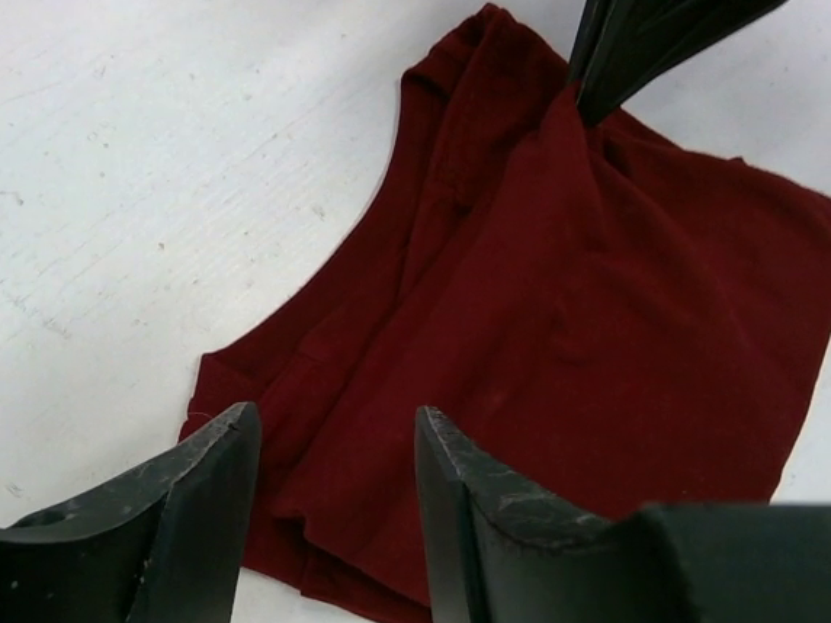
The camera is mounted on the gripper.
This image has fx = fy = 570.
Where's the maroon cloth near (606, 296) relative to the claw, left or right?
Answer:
right
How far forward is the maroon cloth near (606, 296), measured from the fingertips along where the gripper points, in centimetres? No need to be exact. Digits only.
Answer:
8
